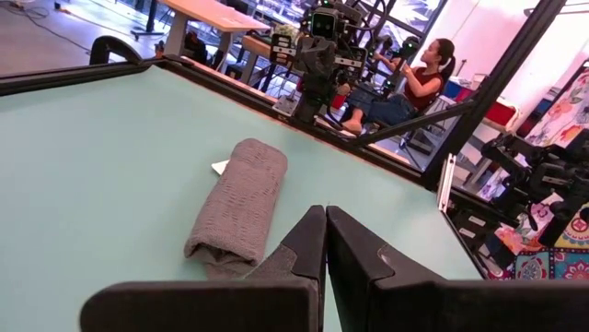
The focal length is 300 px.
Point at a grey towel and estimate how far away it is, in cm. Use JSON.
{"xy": [225, 243], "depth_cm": 27.8}
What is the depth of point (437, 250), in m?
0.504
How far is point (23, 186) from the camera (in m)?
0.273
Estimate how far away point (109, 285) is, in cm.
23.2
